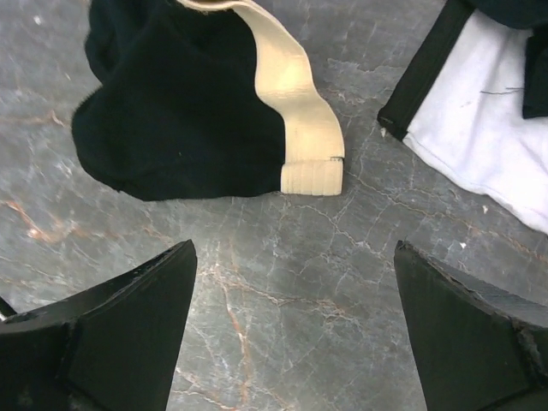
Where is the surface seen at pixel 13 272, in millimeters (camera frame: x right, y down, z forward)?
(-168, 43, 249)

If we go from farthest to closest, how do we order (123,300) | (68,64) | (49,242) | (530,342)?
(68,64) → (49,242) → (123,300) → (530,342)

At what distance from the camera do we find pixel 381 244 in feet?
0.68

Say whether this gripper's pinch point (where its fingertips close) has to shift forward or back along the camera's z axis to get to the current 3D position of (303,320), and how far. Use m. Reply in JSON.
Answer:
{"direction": "forward", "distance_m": 0.058}

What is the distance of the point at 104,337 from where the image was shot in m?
0.08

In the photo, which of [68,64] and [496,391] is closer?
[496,391]

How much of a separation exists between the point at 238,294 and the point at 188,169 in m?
0.08

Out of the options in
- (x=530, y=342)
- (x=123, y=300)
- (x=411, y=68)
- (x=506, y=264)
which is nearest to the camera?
(x=530, y=342)

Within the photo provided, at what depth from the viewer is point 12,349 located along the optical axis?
57mm

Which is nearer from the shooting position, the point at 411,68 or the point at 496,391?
the point at 496,391

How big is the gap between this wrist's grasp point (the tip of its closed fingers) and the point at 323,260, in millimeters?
67

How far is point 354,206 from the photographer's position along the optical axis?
0.702 feet

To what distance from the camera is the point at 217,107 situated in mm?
222

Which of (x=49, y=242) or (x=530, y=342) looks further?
(x=49, y=242)

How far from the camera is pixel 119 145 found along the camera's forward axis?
0.718 feet

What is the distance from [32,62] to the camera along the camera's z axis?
0.920 feet

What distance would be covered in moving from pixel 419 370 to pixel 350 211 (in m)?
0.11

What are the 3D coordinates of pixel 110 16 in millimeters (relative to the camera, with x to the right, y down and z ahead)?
(-109, -127, 254)

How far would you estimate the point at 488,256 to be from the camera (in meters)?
0.19

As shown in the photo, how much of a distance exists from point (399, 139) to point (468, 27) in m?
0.08

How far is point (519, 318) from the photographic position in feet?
0.23

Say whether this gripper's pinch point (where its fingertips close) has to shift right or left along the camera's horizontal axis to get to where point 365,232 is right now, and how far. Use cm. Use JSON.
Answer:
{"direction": "right", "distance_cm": 4.4}

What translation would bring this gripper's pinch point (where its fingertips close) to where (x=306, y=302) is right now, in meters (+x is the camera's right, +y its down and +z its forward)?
(0.010, 0.038, 0.060)

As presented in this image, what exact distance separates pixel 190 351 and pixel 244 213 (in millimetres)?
86

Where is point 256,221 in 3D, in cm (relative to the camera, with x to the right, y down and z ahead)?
(-1.0, 0.9, 22.4)

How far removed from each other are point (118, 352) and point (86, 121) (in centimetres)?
17.2
